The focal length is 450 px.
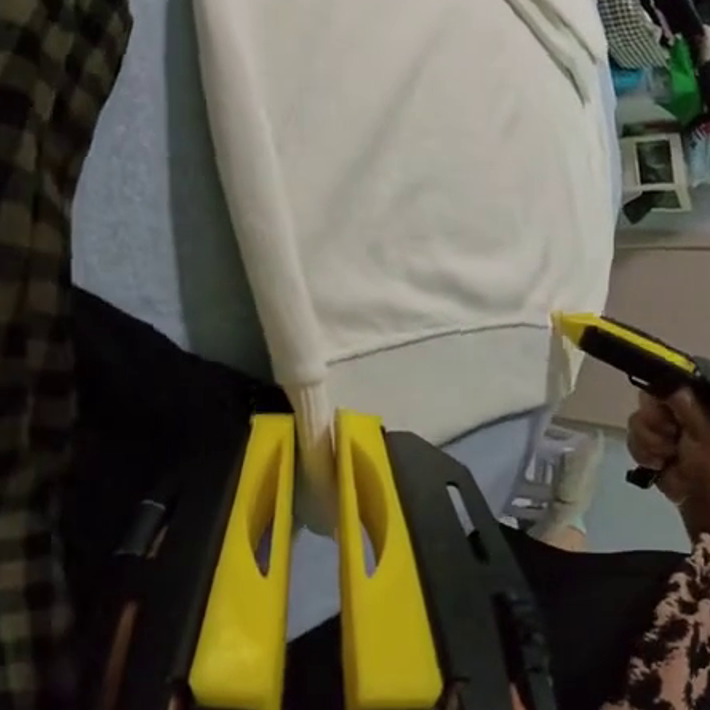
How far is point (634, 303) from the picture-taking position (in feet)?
7.25

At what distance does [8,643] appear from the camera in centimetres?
8.7

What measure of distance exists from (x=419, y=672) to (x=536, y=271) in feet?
1.24

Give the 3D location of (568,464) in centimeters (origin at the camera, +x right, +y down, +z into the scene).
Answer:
(83.5, 39.7, 161.4)

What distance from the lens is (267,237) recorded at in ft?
0.56

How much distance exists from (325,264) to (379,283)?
3.8cm

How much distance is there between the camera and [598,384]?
2.33 meters

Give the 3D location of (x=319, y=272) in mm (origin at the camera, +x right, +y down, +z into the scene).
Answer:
(-17, -39, 212)

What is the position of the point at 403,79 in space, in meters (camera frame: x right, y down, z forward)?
(0.033, -0.172, 0.257)

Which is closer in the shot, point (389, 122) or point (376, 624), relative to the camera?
point (376, 624)

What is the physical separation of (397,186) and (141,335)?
170 millimetres

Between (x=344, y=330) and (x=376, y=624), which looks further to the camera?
(x=344, y=330)

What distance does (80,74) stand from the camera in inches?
4.32

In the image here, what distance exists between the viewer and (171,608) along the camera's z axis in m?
0.06

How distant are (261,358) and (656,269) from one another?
101.96 inches

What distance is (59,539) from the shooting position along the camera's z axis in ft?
0.38

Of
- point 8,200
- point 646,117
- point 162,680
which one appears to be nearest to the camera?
point 162,680

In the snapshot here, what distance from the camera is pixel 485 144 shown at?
31.6 cm

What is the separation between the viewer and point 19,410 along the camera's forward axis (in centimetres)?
8.8

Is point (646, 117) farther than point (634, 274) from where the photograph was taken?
No

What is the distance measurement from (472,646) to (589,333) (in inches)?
14.46

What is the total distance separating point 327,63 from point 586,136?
16.93 inches

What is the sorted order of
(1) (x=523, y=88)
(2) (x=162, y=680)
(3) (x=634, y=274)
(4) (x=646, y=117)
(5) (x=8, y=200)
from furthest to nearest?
1. (3) (x=634, y=274)
2. (4) (x=646, y=117)
3. (1) (x=523, y=88)
4. (5) (x=8, y=200)
5. (2) (x=162, y=680)
